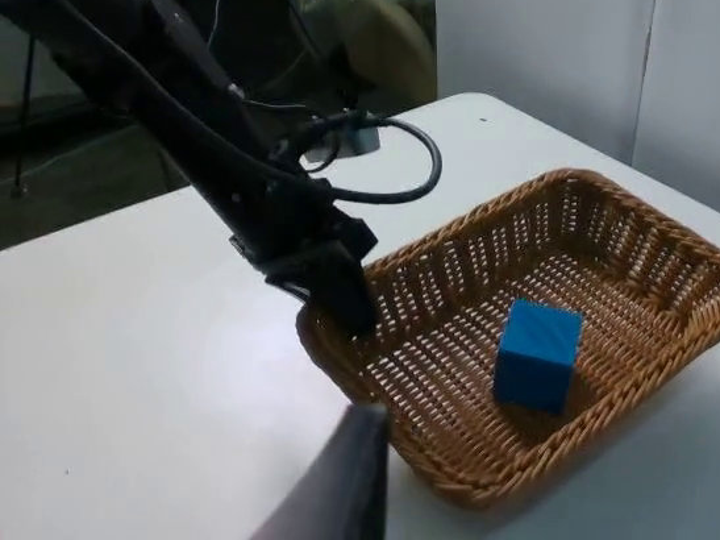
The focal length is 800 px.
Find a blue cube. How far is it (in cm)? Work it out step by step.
Position in the image: (536, 354)
Edge pixels: (525, 405), (547, 308)
Span in pixels = sqrt((547 - 525)^2 + (405 - 308)^2) = 99 px
Actual span: about 7.2 cm
Depth = focal length * actual span / span in pixels = 800 * 7.2 / 99 = 58.2 cm
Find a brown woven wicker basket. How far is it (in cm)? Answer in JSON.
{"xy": [569, 243], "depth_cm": 72.1}
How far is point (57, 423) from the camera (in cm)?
61.5
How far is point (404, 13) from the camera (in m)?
1.640
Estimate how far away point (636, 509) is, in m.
0.548
